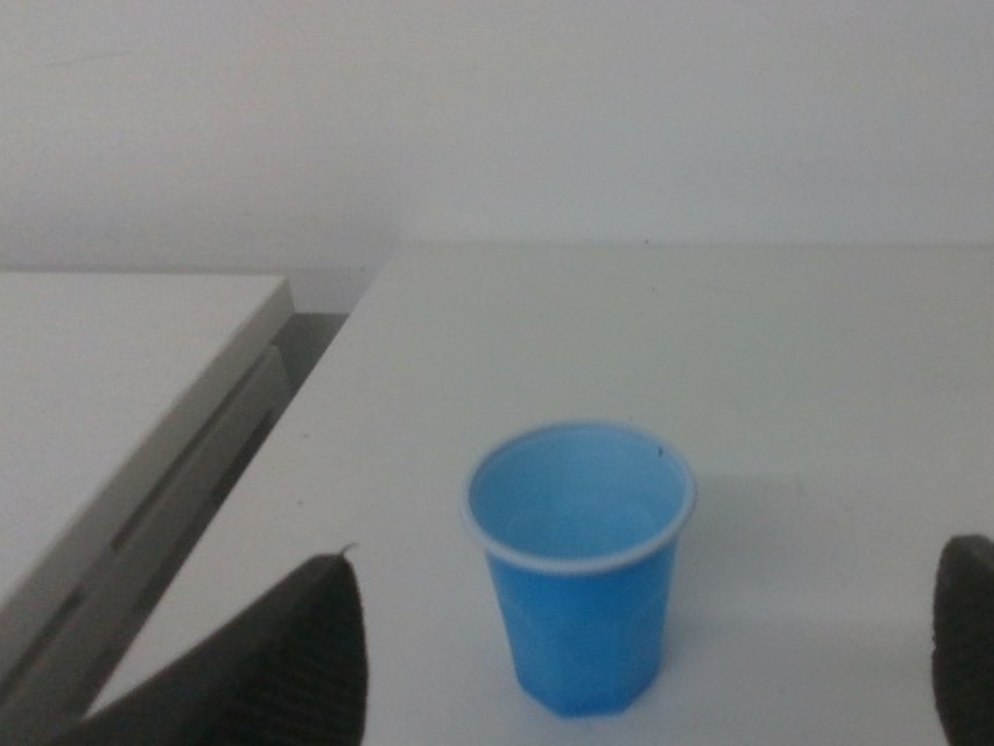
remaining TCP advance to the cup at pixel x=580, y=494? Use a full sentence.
The along-axis distance from the fingertips to the cup works out to 17.2 centimetres.
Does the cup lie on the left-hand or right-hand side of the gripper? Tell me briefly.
The cup is positioned to the gripper's left.
